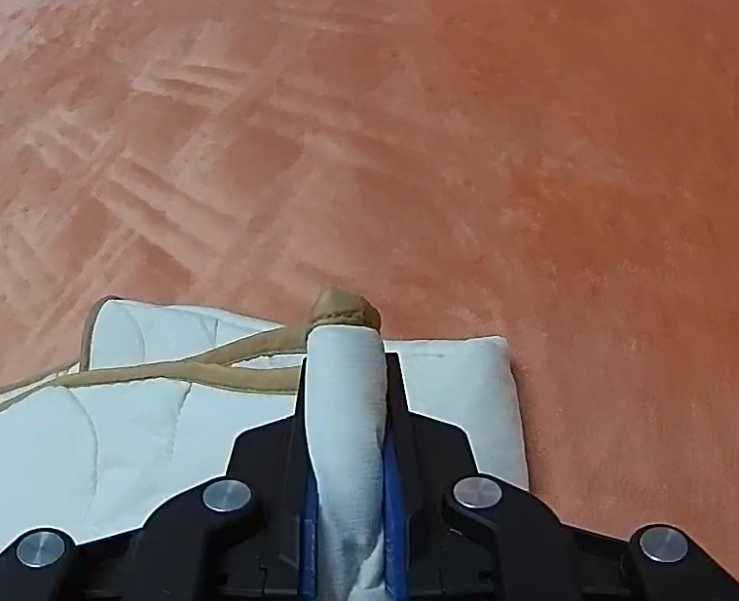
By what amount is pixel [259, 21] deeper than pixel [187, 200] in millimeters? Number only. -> 82
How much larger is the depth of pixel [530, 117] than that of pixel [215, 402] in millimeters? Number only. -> 53
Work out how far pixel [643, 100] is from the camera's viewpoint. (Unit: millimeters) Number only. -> 259
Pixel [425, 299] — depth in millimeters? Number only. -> 248
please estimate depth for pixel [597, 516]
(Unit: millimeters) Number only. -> 182
